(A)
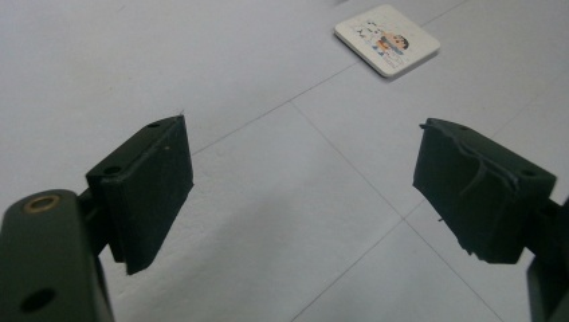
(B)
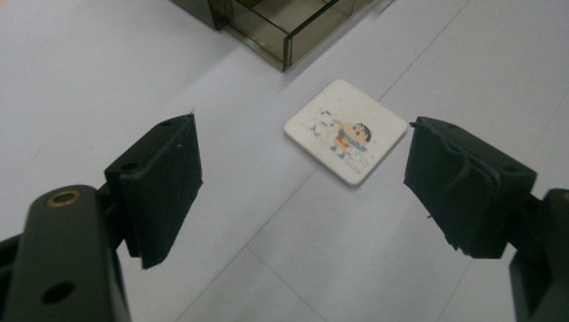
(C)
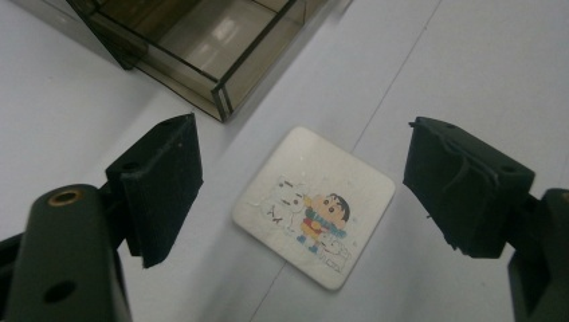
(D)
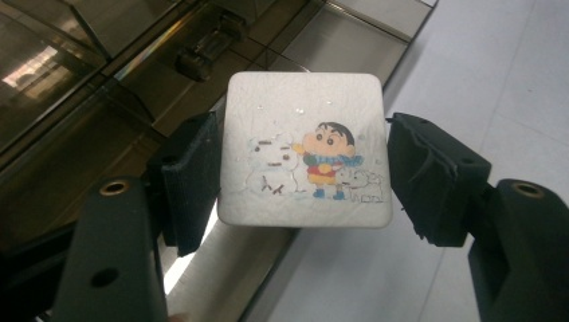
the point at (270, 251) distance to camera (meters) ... 0.13
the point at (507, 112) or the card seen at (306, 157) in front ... card seen at (306, 157)
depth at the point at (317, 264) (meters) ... 0.13
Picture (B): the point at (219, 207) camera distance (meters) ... 0.16
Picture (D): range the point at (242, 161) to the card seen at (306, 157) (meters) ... 0.02
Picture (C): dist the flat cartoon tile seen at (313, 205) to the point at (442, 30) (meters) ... 0.13
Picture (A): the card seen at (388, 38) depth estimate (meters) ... 0.21
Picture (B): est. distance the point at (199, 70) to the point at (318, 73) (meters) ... 0.09
